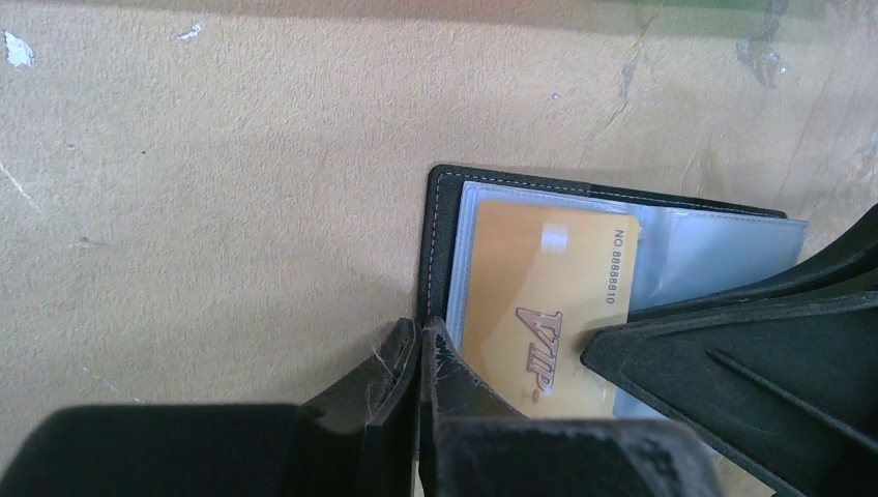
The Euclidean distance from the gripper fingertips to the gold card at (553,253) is 5.1 cm.
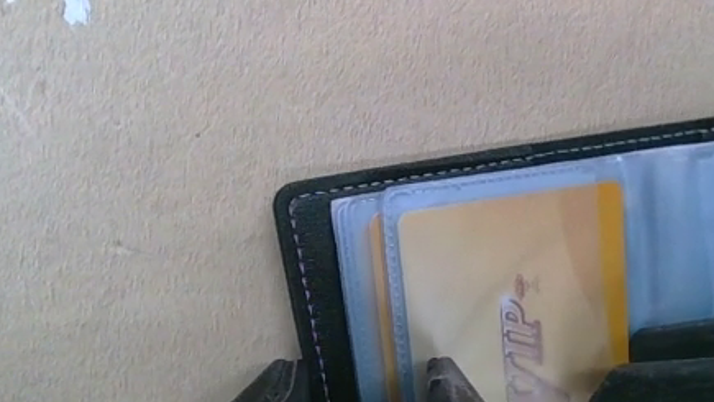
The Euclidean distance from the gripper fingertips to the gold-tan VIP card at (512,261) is 4.1 cm.
